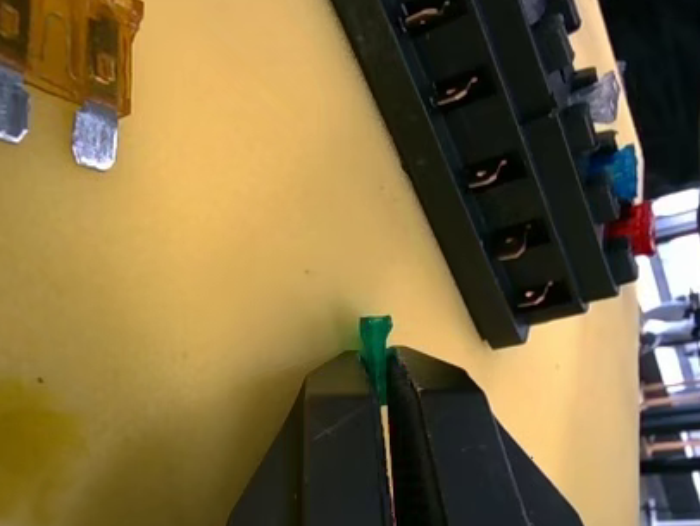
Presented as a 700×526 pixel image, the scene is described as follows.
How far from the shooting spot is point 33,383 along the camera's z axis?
6.0cm

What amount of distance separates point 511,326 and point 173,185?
0.090 m

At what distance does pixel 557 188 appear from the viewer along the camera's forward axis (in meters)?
0.138

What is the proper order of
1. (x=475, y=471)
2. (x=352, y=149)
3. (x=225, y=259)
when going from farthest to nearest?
(x=352, y=149) > (x=225, y=259) > (x=475, y=471)

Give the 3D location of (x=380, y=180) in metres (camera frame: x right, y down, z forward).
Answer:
(0.005, -0.015, 0.127)

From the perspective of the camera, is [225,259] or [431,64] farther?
[431,64]

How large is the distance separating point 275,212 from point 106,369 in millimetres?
38

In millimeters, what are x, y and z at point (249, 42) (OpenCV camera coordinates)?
(-15, -33, 102)

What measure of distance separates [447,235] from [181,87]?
0.070 m

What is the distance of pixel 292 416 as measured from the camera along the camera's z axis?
81 mm

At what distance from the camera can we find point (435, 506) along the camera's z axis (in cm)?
6.1

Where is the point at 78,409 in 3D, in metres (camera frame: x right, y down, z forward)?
(-0.026, 0.014, 0.062)

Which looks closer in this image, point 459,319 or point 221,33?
point 221,33

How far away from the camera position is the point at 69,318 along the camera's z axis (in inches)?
2.54

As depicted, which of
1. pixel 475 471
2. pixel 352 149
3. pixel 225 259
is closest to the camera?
pixel 475 471

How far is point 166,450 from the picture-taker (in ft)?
0.225

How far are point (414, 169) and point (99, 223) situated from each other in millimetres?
78

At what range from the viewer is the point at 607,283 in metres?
0.147

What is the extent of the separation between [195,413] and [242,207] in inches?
1.18

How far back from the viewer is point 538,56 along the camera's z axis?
0.420 feet

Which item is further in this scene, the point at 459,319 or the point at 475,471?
the point at 459,319

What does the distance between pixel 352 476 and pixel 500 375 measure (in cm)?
10.1

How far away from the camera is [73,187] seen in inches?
2.73
